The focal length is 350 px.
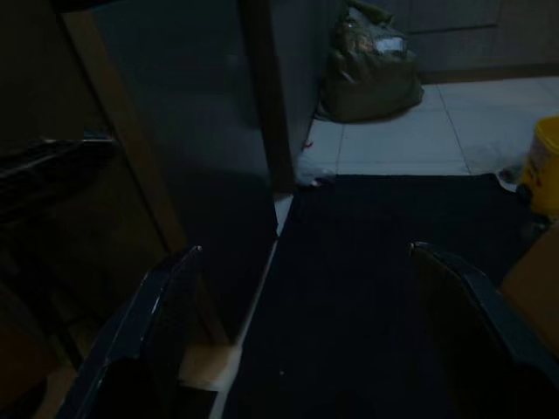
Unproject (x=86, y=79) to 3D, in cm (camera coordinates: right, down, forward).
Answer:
(-30.0, -19.5, 55.3)

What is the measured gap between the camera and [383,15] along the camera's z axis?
1.653 meters

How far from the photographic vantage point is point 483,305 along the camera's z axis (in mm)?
76

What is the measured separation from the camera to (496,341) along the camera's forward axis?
0.070 metres

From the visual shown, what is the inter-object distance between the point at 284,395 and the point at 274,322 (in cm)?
20.2

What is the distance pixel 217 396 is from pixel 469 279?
914 millimetres

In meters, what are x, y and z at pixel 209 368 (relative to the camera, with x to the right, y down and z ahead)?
(-0.178, 0.424, 0.913)

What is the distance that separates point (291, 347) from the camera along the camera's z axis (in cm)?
92.3

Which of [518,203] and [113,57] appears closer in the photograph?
[113,57]

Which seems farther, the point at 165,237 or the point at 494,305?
the point at 165,237

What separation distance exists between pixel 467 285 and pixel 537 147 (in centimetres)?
133.1

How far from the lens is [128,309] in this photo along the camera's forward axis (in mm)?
75

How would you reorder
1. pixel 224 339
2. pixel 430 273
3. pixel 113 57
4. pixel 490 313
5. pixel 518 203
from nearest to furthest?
pixel 490 313, pixel 430 273, pixel 113 57, pixel 224 339, pixel 518 203

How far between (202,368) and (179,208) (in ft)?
1.554

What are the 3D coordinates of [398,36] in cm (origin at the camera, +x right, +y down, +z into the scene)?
(55.9, -78.2, 163.8)

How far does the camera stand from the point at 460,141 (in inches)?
60.96

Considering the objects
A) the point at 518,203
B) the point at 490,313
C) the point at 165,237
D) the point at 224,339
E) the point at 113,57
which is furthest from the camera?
the point at 518,203

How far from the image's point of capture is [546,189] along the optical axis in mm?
1111

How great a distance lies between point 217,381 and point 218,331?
120 mm

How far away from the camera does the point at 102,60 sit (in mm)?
525

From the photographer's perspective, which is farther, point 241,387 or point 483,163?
point 483,163

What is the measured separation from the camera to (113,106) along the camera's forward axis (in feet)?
1.872

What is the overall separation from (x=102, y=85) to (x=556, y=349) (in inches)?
40.03
